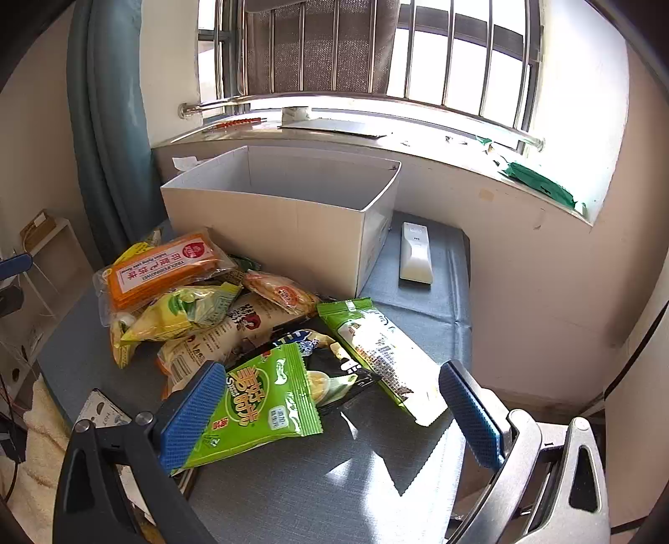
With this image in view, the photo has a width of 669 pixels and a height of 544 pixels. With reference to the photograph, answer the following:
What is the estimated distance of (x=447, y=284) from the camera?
0.33m

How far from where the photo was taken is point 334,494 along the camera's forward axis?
15.8 centimetres

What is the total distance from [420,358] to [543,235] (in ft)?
1.39

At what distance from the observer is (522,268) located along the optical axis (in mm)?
447

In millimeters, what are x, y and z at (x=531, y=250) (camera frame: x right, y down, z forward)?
(425, -82, 414)

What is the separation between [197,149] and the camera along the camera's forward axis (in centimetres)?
53.5

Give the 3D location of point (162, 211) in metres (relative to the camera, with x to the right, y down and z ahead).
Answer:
(-0.540, -0.251, 0.679)

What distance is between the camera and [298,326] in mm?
250

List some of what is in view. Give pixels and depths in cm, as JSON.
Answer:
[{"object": "long green-and-white packet", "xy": [381, 356], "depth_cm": 21.3}, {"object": "orange biscuit pack", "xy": [163, 268], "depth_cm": 22.6}, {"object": "green seaweed packet", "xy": [259, 402], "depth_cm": 15.4}, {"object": "white remote", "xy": [416, 255], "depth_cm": 33.3}]

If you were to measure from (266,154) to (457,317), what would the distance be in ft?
1.37

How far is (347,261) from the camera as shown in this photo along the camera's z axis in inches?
10.27

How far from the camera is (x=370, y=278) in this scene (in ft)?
1.10

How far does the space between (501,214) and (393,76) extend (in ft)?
2.03

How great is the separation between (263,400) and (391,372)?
106 millimetres

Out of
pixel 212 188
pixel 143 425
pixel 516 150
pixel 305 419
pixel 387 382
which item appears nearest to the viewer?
pixel 143 425

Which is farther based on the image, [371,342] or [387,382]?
[371,342]

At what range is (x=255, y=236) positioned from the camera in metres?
0.29

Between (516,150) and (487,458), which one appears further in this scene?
(516,150)
